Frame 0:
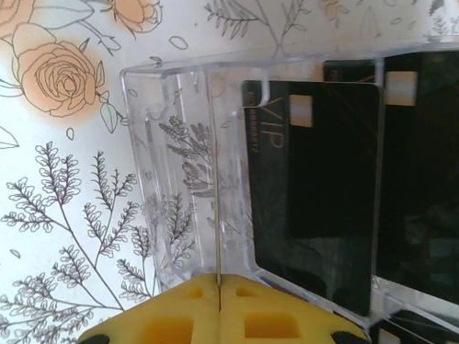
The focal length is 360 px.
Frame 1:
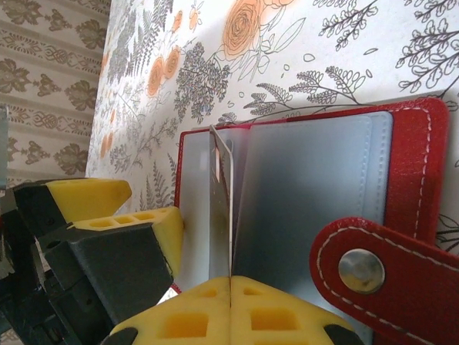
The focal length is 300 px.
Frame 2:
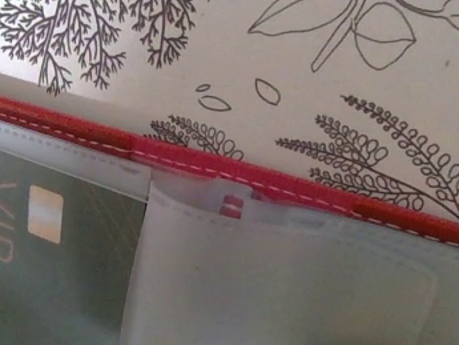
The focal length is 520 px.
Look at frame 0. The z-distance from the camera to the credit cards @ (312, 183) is 12.9 cm.
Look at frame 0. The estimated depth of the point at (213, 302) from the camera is 7.6 cm.
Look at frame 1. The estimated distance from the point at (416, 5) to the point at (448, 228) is 6.8 cm.
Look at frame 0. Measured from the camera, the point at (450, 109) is 10.6 cm away.
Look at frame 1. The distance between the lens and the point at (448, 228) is 7.8 cm.
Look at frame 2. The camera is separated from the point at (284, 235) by 8.7 cm.
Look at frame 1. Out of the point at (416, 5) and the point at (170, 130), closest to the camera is the point at (416, 5).
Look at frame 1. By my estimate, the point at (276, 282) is 10.9 cm from the camera.
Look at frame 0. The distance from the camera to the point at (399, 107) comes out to 11.5 cm.
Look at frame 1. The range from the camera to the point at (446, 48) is 8.5 cm.
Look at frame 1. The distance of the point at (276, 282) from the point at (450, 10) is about 10.0 cm.
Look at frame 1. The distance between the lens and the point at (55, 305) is 12.7 cm.
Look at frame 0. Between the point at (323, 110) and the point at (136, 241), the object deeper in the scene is the point at (136, 241).
